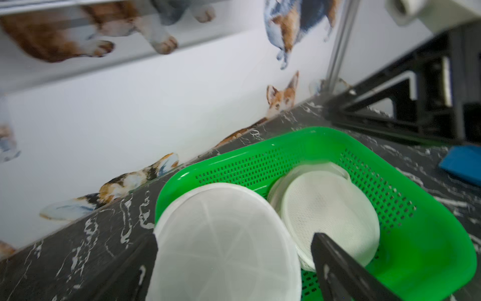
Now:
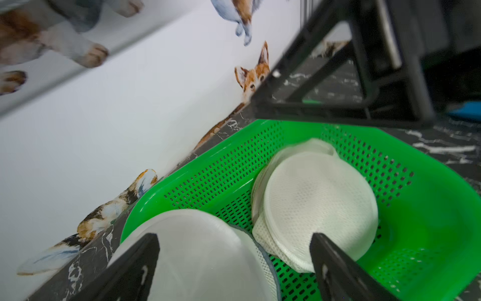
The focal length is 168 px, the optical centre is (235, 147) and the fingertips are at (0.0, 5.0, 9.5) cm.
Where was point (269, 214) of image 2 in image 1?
[286, 214]
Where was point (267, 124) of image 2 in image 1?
[293, 140]
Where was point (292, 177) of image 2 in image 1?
[310, 189]
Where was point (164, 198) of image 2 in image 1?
[195, 179]
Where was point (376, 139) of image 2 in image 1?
[388, 173]
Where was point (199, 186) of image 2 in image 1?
[221, 178]
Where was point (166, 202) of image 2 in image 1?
[195, 182]
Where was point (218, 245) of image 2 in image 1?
[258, 217]
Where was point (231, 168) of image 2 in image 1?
[251, 170]
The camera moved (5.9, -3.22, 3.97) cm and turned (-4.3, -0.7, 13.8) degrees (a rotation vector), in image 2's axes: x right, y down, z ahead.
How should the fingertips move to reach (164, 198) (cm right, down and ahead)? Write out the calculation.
In image 1: (195, 179)
Lens distortion: small
With the camera's turn undone = (195, 179) rotated by (4.3, 0.7, -13.8) degrees = (205, 174)
Parallax in x = 205 - 164 = 41 px
Pixels from centre = 205 - 235 = -30 px
Depth = (focal length * move right - pixels from centre * move ahead) / parallax = (168 * 5.9 - (-30) * 3.97) / 41 = (991.2 - (-119.1)) / 41 = 1110.3 / 41 = 27.1 cm
Right of the camera: about -11.4 cm
Down from the camera: about 7.8 cm
Offset = (right, down, depth) - fingertips = (-11.4, 7.8, 27.1) - (0.0, 5.0, 9.5) = (-11.4, 2.8, 17.6) cm
Would closing now pinch that exact spot? no
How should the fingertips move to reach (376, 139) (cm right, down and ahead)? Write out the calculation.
In image 1: (388, 173)
Lens distortion: small
With the camera's turn undone = (388, 173) rotated by (4.3, 0.7, -13.8) degrees = (392, 123)
Parallax in x = 392 - 376 = 16 px
Pixels from centre = 392 - 235 = 157 px
Depth = (focal length * move right - pixels from centre * move ahead) / parallax = (168 * 5.9 - 157 * 3.97) / 16 = (991.2 - 623.29) / 16 = 367.91 / 16 = 23.0 cm
Right of the camera = (x - centre x) * depth / focal length = (376 - 235) * 23.0 / 168 = 19.3 cm
Down from the camera = (y - centre y) * depth / focal length = (139 - 147) * 23.0 / 168 = -1.1 cm
Offset = (right, down, depth) - fingertips = (19.3, -1.1, 23.0) - (0.0, 5.0, 9.5) = (19.3, -6.1, 13.5) cm
Would closing now pinch that exact spot? no
